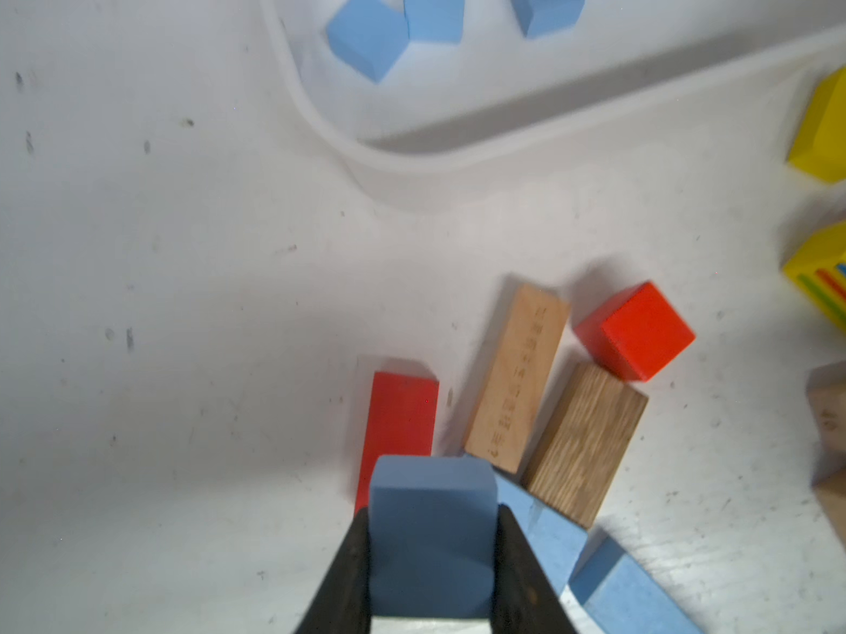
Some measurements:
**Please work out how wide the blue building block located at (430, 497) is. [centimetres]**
2.8 centimetres

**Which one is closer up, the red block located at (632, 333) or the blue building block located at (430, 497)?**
The blue building block

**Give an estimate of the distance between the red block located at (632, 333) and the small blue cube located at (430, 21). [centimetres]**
17.2 centimetres

